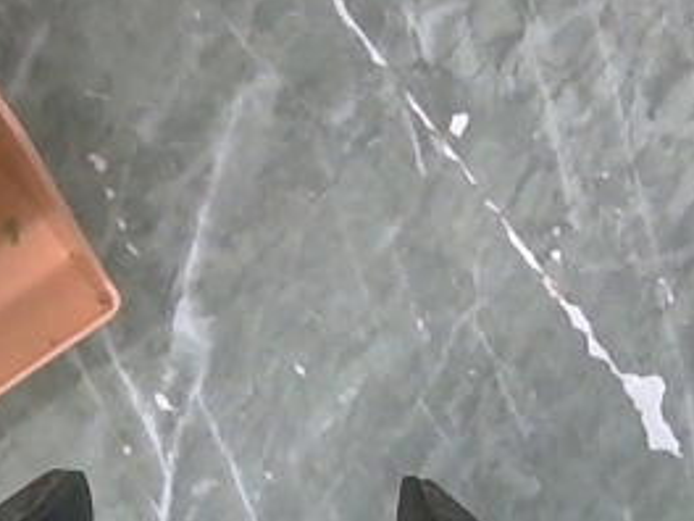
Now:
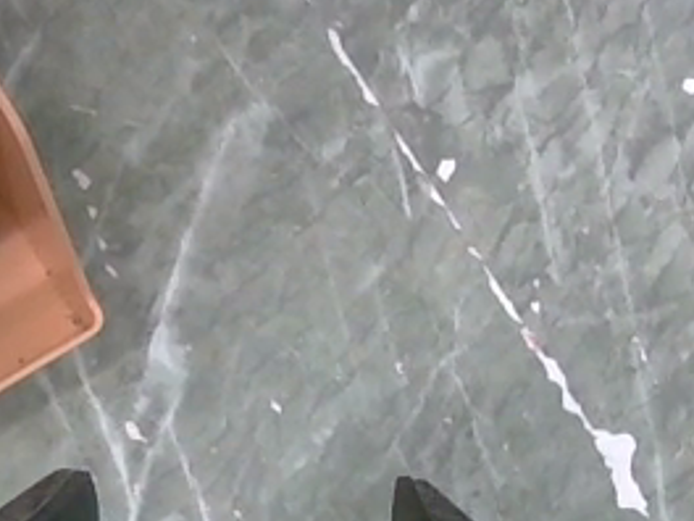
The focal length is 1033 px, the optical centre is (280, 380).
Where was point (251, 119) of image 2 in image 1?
[259, 90]
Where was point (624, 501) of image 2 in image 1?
[655, 442]
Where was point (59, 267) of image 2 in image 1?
[78, 251]
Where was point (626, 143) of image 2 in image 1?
[645, 83]
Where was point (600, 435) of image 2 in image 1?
[628, 379]
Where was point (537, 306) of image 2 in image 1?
[558, 254]
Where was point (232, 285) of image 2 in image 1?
[251, 255]
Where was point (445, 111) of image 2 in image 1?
[455, 66]
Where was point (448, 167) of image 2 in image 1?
[460, 121]
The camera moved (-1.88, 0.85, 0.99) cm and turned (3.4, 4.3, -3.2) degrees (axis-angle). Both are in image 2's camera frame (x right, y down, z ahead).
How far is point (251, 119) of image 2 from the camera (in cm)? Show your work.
Same point in image 1: (259, 90)
Lens distortion: small
With the camera's turn undone = (259, 90) rotated by (-3.4, -4.3, 3.2) degrees = (196, 151)
Shift in x = 196 - 251 = -55 px
Pixels from centre = 196 - 280 = -84 px
Depth = (focal length * move right - pixels from centre * move ahead) / shift = (1033 * (-1.88) - (-84) * 0.99) / (-55) = (-1942.04 - (-83.16)) / (-55) = -1858.88 / (-55) = 33.8 cm
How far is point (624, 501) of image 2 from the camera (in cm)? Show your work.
Same point in image 1: (655, 442)
Lens distortion: small
With the camera's turn undone = (655, 442) rotated by (-3.4, -4.3, 3.2) degrees = (566, 520)
Shift in x = 566 - 624 = -58 px
Pixels from centre = 566 - 280 = 286 px
Depth = (focal length * move right - pixels from centre * move ahead) / shift = (1033 * (-1.88) - 286 * 0.99) / (-58) = (-1942.04 - 283.14) / (-58) = -2225.18 / (-58) = 38.4 cm
